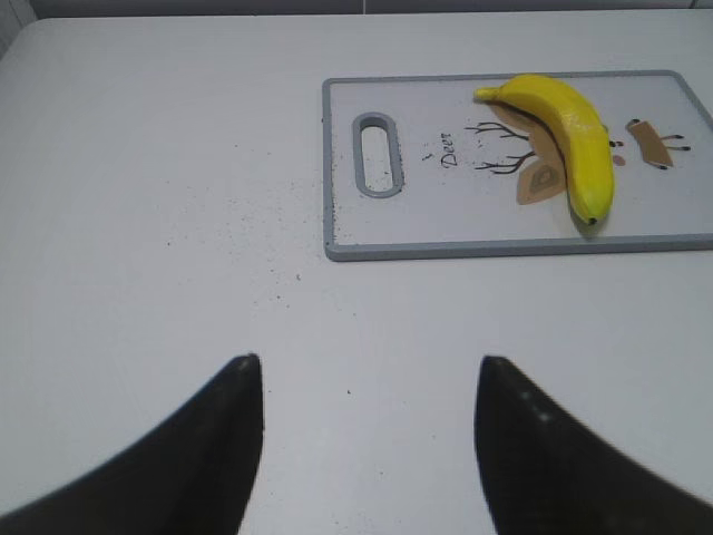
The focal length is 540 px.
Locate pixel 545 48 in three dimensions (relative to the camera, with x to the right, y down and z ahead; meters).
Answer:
(0.199, -0.218, 0.590)

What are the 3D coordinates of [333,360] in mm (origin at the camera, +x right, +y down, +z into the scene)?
(-17, 72, 366)

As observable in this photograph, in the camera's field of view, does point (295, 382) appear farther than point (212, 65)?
No

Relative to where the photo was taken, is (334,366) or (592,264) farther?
(592,264)

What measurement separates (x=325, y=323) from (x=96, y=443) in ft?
0.520

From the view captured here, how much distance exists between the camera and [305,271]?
16.23 inches

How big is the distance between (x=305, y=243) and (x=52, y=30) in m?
0.447

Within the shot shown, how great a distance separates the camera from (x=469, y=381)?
0.355 meters

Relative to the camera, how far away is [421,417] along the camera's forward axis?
1.118 feet

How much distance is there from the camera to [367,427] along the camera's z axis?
337 millimetres

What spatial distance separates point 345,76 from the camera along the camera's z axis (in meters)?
0.567

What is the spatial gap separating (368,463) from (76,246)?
0.282 metres

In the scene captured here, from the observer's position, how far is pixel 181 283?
40.8 cm

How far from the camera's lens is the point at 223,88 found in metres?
0.559

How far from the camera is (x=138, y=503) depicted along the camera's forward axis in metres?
0.067

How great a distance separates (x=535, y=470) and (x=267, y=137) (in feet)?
1.514

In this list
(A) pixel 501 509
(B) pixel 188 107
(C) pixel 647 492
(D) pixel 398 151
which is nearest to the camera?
(C) pixel 647 492

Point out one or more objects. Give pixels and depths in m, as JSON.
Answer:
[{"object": "board", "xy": [446, 223], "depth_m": 0.435}]
